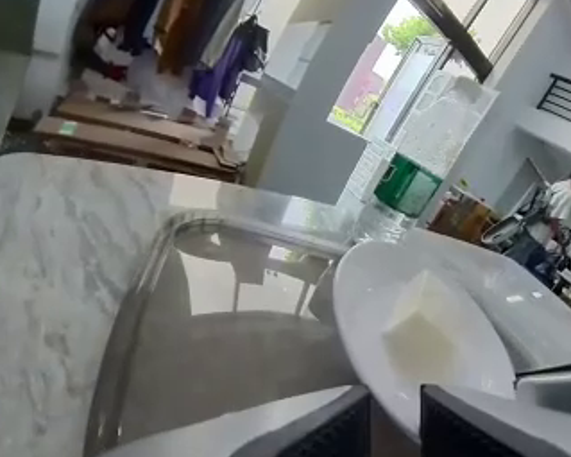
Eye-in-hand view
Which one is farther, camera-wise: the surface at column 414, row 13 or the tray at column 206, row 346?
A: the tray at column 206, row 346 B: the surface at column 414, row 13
B: the surface at column 414, row 13
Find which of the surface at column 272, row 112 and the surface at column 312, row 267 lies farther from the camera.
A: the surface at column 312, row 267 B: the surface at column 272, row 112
B: the surface at column 272, row 112
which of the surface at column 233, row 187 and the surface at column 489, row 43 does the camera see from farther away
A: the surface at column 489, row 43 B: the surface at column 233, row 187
A: the surface at column 489, row 43
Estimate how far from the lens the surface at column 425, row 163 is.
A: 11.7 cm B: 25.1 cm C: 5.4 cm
B: 25.1 cm
